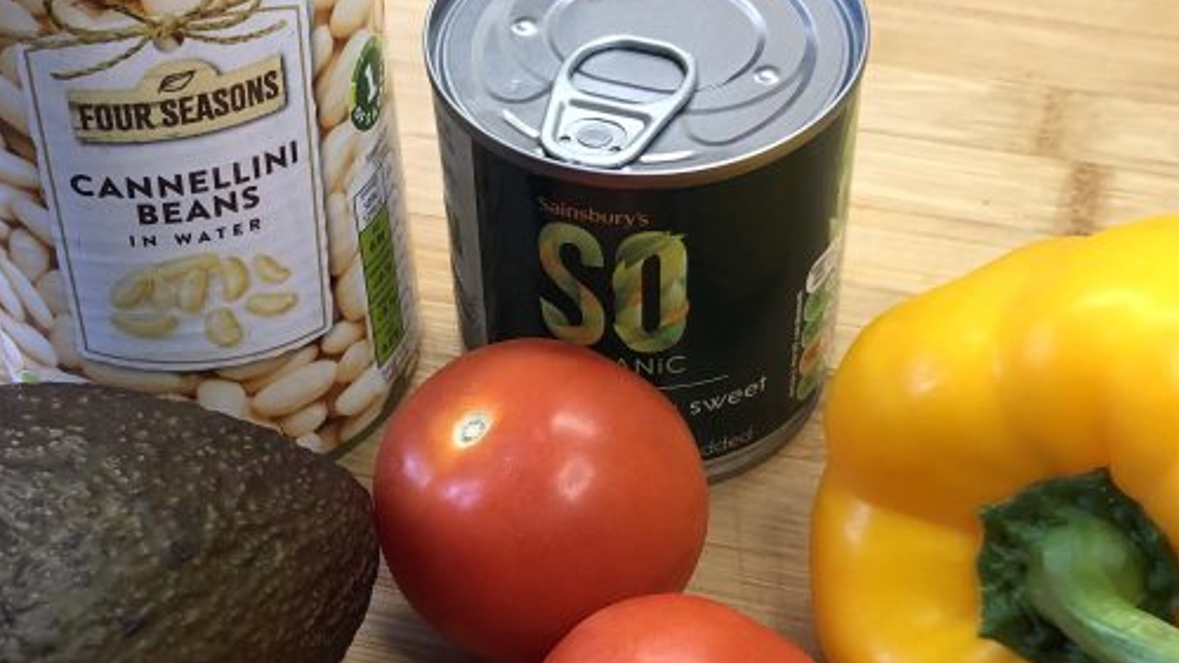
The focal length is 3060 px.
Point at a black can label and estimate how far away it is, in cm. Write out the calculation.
Location: (663, 277)
Endpoints: (451, 225), (828, 317)
Span in pixels = sqrt((828 - 451)**2 + (317 - 225)**2) = 388 px
True span ~ 5.9 cm
Distance from the camera = focal length * true span / span in pixels = 3060 * 5.9 / 388 = 46.5 cm
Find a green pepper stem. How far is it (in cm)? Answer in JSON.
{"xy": [1177, 657], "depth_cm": 40.7}
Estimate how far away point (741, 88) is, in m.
0.458
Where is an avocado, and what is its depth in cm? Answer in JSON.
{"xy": [12, 645], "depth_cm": 40.2}
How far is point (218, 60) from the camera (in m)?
0.432
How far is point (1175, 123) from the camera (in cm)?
55.2
